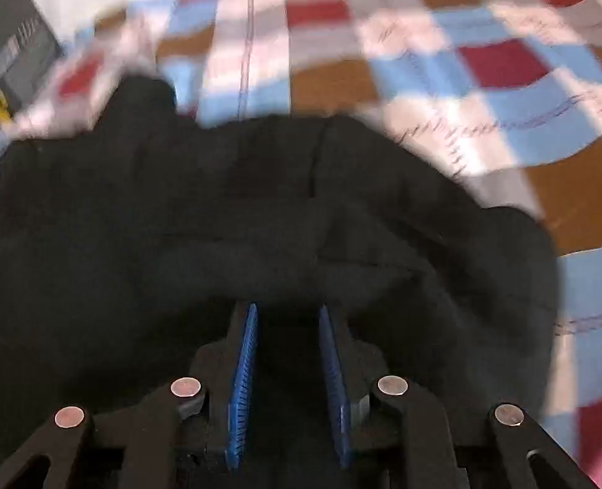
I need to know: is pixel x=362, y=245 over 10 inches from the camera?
No
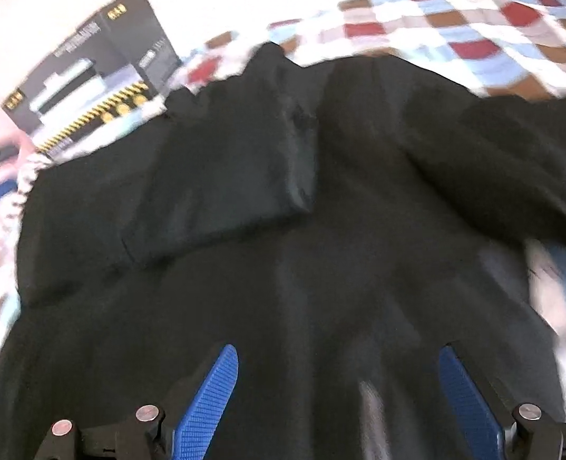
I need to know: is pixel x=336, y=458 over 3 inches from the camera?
Yes
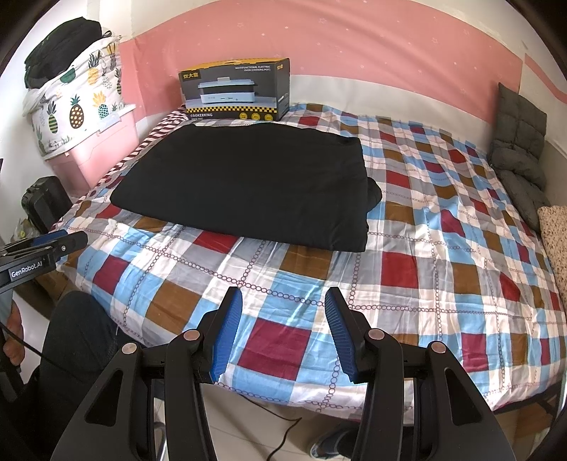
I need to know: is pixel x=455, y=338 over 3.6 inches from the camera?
Yes
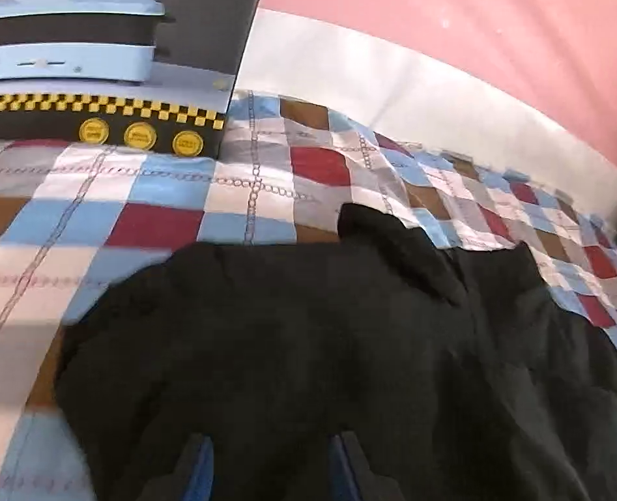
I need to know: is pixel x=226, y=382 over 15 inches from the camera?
No
